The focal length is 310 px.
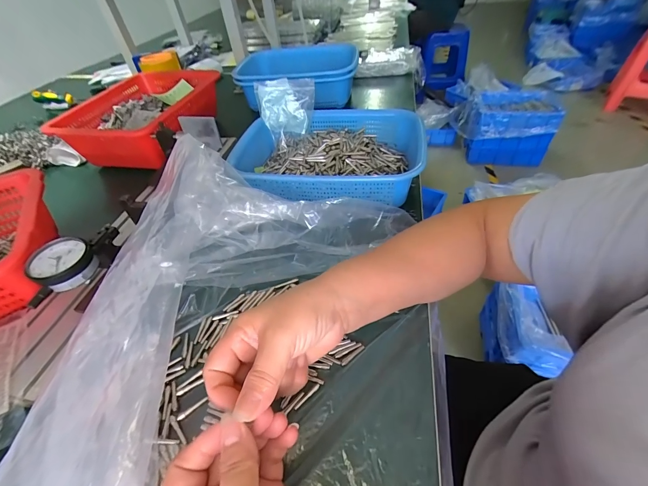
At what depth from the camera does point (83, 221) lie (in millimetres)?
651

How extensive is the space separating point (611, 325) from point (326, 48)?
0.820 m

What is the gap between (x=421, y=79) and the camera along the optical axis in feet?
2.638

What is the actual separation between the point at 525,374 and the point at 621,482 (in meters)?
0.348

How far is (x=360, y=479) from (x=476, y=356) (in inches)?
38.71

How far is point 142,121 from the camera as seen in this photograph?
0.601 metres

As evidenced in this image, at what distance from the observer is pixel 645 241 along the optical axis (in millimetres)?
212

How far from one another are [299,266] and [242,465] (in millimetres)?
223

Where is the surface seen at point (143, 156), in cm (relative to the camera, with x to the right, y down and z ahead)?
(-32.7, -15.8, 55.5)

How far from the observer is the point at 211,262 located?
1.097ft

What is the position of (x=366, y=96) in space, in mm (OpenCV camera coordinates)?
(105, -362, 756)

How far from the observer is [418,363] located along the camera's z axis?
0.295 meters

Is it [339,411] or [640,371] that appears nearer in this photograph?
[640,371]

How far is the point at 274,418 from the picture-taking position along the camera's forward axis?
214 millimetres

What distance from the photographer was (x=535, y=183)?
127.1 cm

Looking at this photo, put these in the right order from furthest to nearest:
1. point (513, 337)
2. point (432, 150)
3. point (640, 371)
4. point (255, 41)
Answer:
point (432, 150), point (255, 41), point (513, 337), point (640, 371)

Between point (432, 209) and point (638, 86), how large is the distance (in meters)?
1.637

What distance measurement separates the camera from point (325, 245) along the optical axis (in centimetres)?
37.8

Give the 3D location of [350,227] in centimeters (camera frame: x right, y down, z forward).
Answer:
(3.4, -2.0, 39.2)

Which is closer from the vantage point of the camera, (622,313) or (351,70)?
(622,313)

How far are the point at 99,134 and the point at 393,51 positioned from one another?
2.353ft

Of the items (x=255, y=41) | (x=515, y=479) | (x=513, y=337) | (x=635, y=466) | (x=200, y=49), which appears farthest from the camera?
(x=255, y=41)

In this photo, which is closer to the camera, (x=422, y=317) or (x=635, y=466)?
(x=635, y=466)
